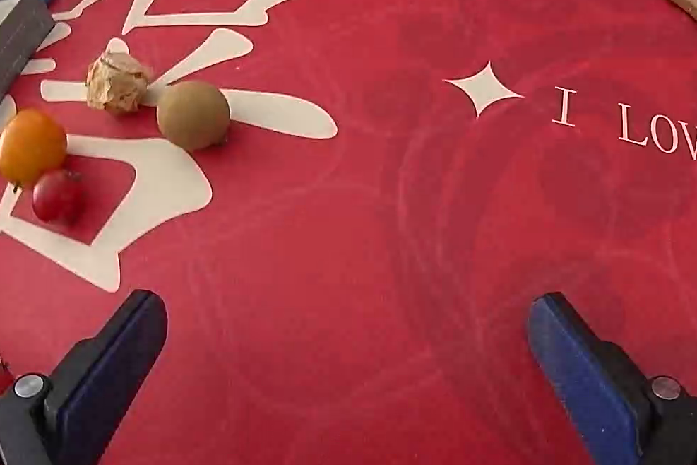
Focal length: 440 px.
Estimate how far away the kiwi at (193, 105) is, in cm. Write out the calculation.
True size ~ 2.5 cm
Edge pixels: (193, 80), (193, 150)
Size in pixels = 150 - 80 = 70 px
Distance from the camera = focal length * true size / size in pixels = 440 * 2.5 / 70 = 15.7 cm
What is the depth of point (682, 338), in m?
0.097
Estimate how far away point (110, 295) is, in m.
0.135
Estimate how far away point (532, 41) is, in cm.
16.7
